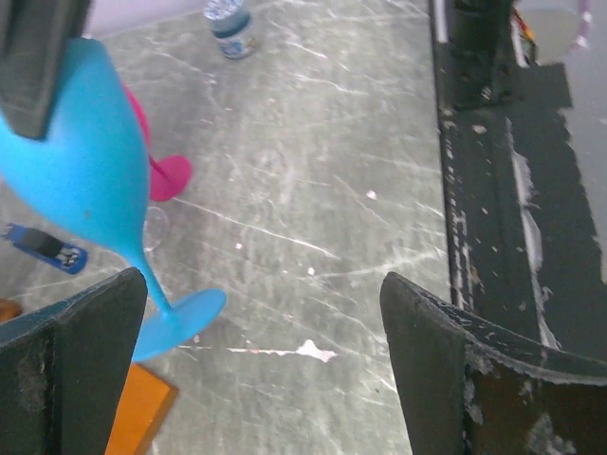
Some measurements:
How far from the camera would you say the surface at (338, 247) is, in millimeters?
It's 431 mm away.
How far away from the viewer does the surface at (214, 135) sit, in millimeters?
Approximately 565 mm.
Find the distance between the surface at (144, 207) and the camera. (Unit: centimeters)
23.5 cm, roughly.
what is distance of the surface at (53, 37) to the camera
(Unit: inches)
Close to 7.0 in.
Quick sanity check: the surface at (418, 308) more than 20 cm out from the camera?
nope
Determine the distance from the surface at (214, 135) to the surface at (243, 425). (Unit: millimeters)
Around 373 mm, point to point.
